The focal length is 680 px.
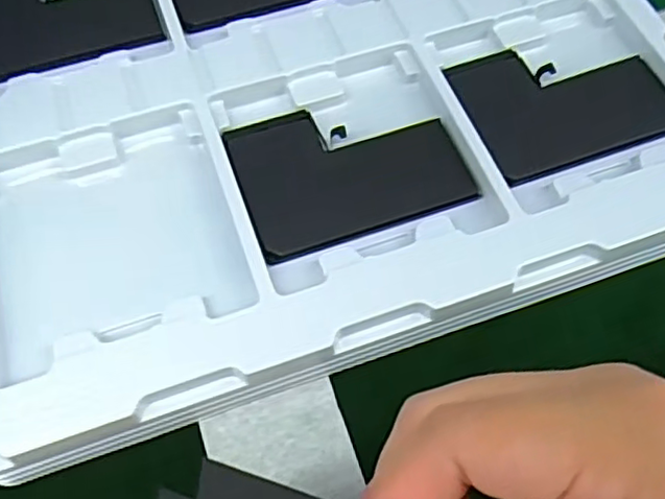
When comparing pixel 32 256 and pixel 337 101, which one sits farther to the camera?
pixel 337 101

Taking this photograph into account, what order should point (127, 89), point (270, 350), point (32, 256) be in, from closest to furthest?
point (270, 350)
point (32, 256)
point (127, 89)

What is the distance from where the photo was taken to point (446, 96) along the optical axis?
290 mm

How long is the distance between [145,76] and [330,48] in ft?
0.274

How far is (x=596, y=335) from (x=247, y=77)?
18.3 cm

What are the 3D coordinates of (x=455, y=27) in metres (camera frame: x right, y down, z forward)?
(0.057, -0.103, 0.313)

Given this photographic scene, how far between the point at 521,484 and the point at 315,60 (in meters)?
0.219

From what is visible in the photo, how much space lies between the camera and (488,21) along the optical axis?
314 millimetres

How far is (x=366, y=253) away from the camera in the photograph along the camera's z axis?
0.858 feet

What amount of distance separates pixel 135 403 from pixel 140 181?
0.099 metres

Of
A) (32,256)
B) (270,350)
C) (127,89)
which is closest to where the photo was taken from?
(270,350)

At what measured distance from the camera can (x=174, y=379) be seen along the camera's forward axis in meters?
0.233

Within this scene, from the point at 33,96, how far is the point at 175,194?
0.267 ft

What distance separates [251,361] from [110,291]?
0.064 meters

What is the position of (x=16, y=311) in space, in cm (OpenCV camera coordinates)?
(-11.9, 2.3, 25.5)

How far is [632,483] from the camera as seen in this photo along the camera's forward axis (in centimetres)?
12.3

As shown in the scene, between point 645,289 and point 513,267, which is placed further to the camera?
point 645,289

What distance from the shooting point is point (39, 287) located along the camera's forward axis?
26.0 cm

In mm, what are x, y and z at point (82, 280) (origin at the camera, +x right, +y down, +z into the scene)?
(-96, 12, 261)

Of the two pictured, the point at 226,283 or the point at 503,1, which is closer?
the point at 226,283

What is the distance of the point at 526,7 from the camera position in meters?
0.318

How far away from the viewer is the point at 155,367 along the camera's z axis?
23.7 cm

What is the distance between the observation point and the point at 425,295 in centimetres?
24.5
